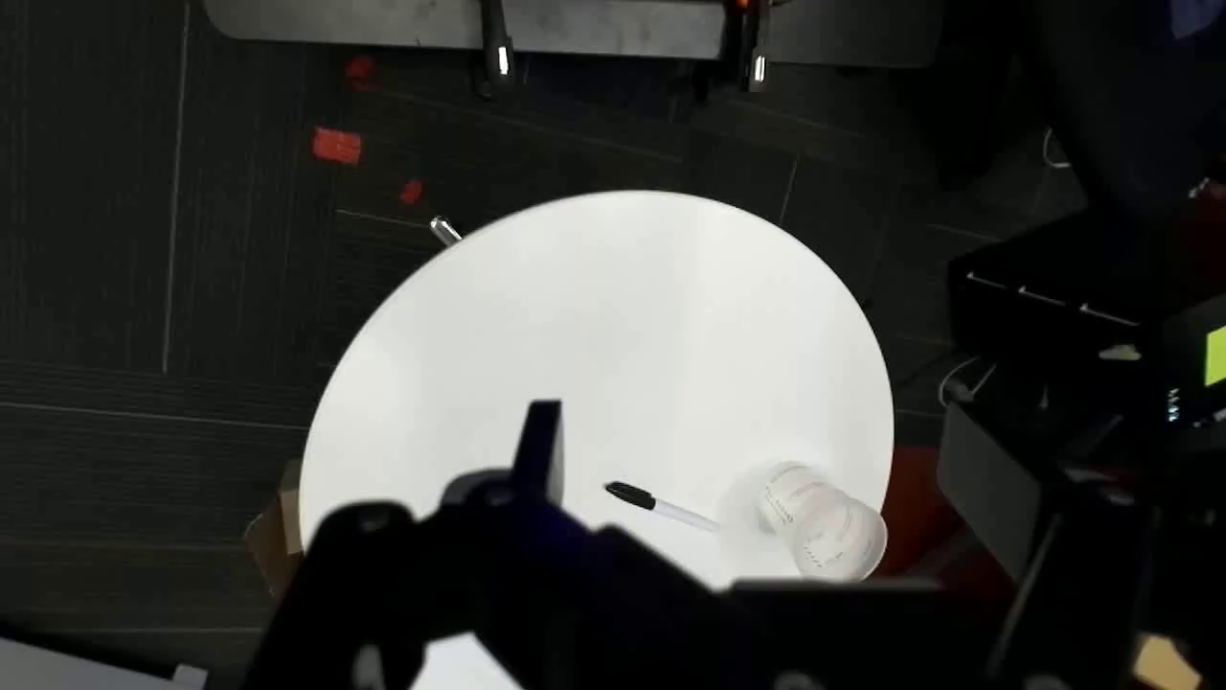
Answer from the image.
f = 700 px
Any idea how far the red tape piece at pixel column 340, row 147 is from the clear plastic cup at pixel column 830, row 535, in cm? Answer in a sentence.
It comes to 97.7 centimeters.
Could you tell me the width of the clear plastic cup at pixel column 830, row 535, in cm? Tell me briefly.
Around 7.8 centimeters across.
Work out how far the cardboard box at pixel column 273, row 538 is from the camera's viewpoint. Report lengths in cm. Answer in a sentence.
The cardboard box at pixel column 273, row 538 sits about 112.1 centimeters away.
